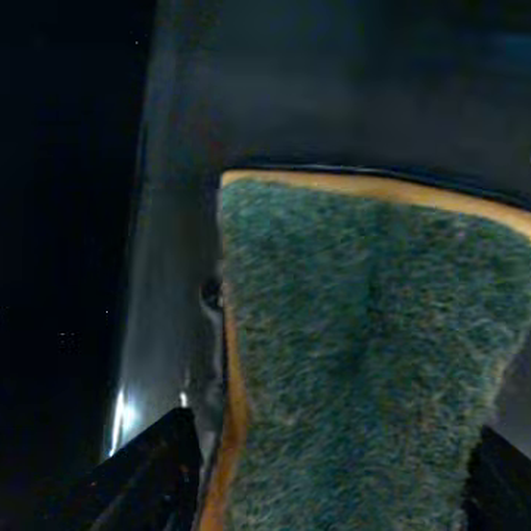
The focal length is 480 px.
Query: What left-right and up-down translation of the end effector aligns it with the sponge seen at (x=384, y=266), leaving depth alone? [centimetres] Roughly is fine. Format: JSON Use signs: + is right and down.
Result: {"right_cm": 1, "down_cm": -4}
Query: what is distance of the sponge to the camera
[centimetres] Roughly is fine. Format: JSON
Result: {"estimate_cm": 8}
